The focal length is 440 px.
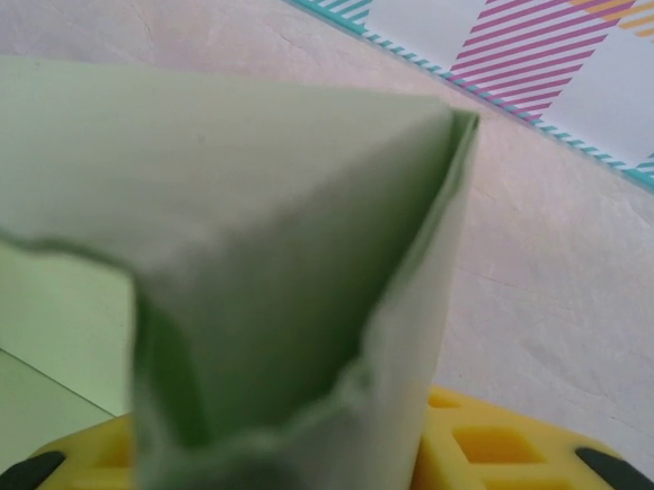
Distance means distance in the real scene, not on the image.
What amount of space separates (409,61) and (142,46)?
0.708 ft

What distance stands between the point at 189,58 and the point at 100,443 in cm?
31.2

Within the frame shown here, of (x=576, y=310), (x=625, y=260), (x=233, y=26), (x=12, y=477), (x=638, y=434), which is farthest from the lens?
(x=233, y=26)

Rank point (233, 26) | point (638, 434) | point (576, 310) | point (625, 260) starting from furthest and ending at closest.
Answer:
point (233, 26) > point (625, 260) > point (576, 310) > point (638, 434)

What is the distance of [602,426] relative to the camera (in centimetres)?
24.1

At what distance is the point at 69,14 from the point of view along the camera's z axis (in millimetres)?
316

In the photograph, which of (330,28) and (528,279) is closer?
(528,279)

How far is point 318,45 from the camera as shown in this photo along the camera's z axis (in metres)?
0.356

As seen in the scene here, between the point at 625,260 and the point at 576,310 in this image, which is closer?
the point at 576,310

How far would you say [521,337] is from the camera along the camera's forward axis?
0.258 m

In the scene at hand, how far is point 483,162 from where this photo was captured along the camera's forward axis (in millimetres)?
327

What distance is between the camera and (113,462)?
0.064 metres

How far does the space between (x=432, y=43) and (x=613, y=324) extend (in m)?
0.260

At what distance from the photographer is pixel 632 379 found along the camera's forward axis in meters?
0.260

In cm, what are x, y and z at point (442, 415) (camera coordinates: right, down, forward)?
(1.9, 2.8, 7.4)

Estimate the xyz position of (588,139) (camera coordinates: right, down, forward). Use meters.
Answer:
(0.220, -0.089, 0.378)

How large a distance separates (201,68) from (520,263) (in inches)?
10.15

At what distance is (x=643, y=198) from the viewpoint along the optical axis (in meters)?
0.345

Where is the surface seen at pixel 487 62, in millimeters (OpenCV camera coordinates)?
(134, -152, 370)

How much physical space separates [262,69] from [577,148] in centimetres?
26.8

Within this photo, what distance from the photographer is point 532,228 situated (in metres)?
0.304

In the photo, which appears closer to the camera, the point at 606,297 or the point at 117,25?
the point at 606,297

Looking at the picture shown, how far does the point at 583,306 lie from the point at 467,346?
0.089 m
